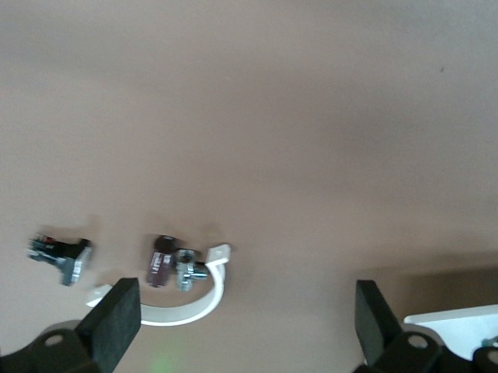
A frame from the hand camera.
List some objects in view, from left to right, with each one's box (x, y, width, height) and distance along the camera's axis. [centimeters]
- small black metal part: [28, 235, 64, 51], 41.8 cm
- white curved plastic handle: [87, 245, 144, 81], 43.6 cm
- dark purple cylindrical part: [147, 235, 31, 52], 43.1 cm
- small metal connector: [177, 249, 31, 43], 44.9 cm

